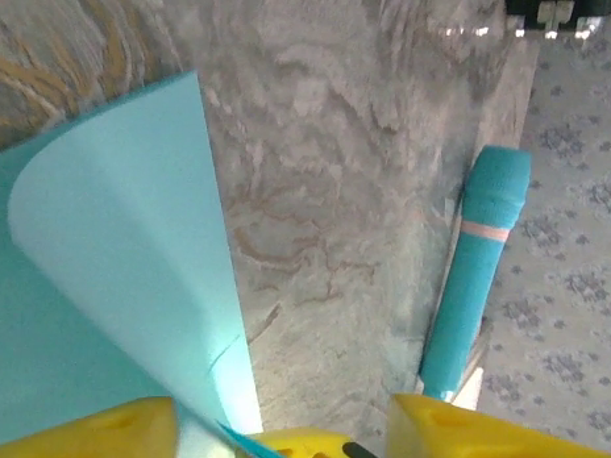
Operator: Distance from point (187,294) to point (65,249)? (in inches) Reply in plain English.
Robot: The segment joining point (65,249) and point (187,294) has a length of 2.0 in.
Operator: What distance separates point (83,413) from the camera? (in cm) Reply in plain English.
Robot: The z-distance from the camera to point (83,413) is 13.9 cm.
